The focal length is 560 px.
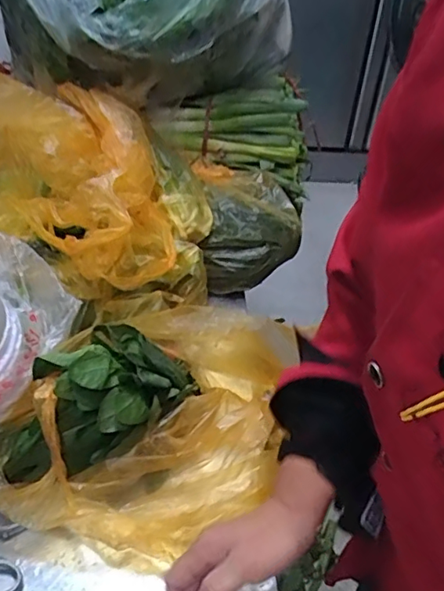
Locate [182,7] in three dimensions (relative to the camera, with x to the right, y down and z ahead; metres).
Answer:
(-0.059, -0.420, 0.847)

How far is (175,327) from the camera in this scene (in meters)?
0.620

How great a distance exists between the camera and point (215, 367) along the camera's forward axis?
64.1 centimetres

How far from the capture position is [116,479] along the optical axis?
53.5 cm

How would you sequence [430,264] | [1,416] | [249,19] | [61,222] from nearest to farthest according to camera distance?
[430,264] < [1,416] < [61,222] < [249,19]

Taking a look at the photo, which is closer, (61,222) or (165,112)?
(61,222)

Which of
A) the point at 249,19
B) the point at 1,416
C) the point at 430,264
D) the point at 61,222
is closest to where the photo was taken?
the point at 430,264

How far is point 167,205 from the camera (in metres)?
0.761

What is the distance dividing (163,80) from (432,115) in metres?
0.762

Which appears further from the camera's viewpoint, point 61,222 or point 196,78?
point 196,78

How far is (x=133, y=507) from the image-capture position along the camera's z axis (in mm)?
494

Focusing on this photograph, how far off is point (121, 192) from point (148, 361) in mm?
212

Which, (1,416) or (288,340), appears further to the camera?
(288,340)

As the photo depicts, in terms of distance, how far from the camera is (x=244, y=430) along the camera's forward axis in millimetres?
556

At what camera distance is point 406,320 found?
0.851 feet

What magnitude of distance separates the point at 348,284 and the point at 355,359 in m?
0.061

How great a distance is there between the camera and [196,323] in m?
0.631

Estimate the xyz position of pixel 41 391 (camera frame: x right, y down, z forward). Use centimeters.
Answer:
(-16.3, 8.8, 49.6)

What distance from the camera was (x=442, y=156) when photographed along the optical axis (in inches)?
10.15

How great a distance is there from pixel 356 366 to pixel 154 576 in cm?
28.5

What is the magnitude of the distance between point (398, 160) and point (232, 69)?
765 millimetres

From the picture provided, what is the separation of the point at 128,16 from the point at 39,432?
0.617 m

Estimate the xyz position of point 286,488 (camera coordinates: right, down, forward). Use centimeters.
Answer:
(5.2, 15.5, 43.6)
